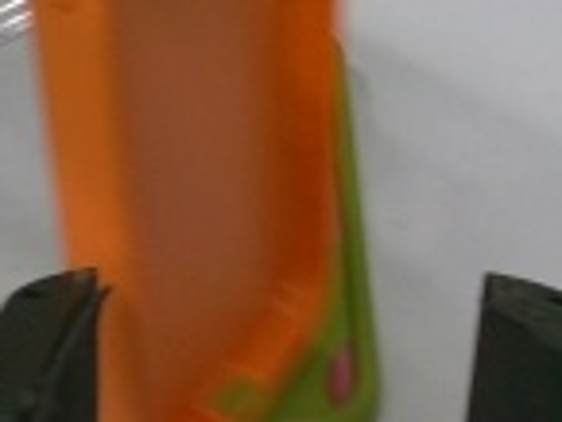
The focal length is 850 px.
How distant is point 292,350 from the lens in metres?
0.177

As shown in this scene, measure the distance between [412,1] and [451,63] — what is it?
39mm

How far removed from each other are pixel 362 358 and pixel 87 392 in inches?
4.28

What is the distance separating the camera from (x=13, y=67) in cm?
28.9

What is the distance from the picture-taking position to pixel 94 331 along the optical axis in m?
0.087

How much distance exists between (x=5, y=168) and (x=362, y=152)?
0.353ft

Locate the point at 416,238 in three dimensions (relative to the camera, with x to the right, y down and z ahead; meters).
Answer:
(0.036, 0.008, 0.229)

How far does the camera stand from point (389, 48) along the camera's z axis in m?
0.291

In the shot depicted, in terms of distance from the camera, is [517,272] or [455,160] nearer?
[517,272]

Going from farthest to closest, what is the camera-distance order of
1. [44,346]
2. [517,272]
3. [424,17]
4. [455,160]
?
[424,17] → [455,160] → [517,272] → [44,346]

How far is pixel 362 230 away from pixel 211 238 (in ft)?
0.275

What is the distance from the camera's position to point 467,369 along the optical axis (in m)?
0.199

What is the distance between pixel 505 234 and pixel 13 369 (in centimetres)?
17.7

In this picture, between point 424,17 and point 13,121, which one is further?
point 424,17

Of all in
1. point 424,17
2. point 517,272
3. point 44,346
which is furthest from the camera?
point 424,17

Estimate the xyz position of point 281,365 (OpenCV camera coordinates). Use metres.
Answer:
(0.000, 0.032, 0.173)

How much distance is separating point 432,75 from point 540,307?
0.196 m

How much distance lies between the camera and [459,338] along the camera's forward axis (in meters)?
0.205

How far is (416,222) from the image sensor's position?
233 mm

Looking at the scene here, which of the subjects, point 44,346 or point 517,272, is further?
point 517,272

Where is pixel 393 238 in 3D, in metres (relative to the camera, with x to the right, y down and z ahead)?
(0.029, 0.008, 0.229)

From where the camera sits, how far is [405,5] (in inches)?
12.17

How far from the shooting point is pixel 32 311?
0.085 metres
